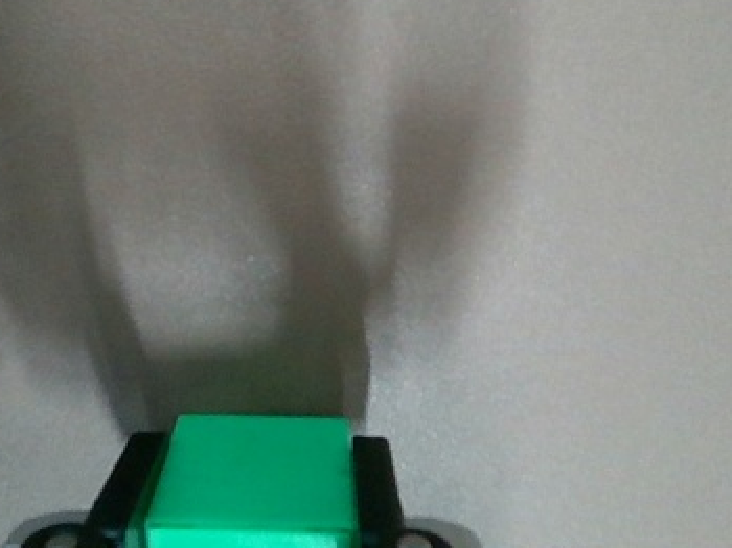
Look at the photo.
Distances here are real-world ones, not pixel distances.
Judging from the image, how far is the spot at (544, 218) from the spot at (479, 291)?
19 millimeters
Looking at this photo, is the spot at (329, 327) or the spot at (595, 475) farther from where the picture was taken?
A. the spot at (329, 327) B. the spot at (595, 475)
B. the spot at (595, 475)
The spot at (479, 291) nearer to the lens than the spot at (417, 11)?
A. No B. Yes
A. No
